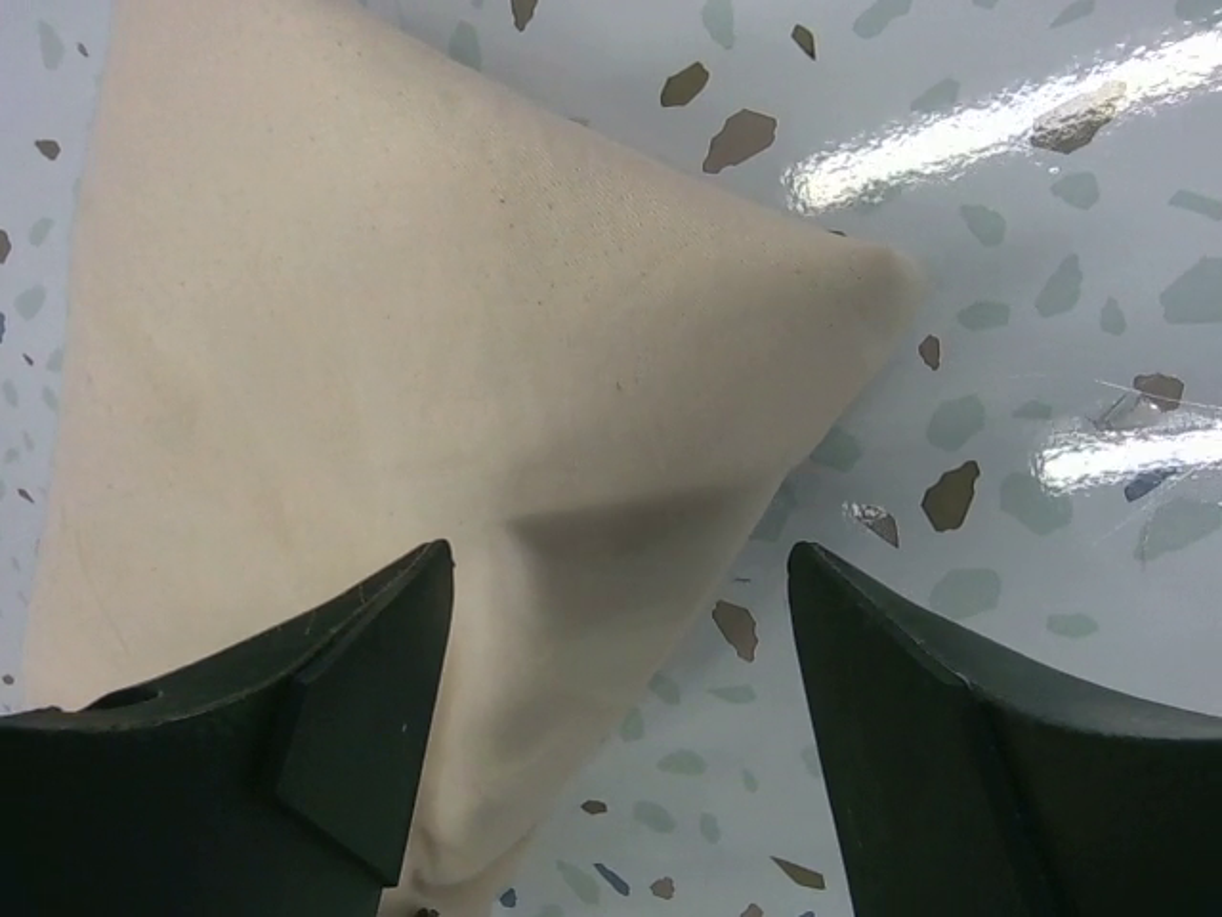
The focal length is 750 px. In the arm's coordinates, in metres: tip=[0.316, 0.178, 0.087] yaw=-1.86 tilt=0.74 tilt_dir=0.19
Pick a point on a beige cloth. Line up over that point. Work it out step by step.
Beige cloth: pixel (392, 310)
Spot straight below the gripper: (638, 544)
Gap right in the image ≈ -0.049 m
Gap up in the image ≈ 0.048 m
Image right, in the arm's axes = (cos(yaw), sin(yaw)) = (cos(-1.86), sin(-1.86)) = (-0.285, -0.958)
Image up, in the arm's axes = (-sin(yaw), cos(yaw)) = (0.958, -0.285)
Move = gap right × image right + gap up × image up = -0.049 × (-0.285, -0.958) + 0.048 × (0.958, -0.285) = (0.060, 0.033) m
Goal = tip + move = (0.316, 0.178) + (0.060, 0.033) = (0.376, 0.211) m
Length of the move = √(0.060² + 0.033²) = 0.068 m
Lined up already (within 0.02 m)? 0.068 ≥ 0.02, so no
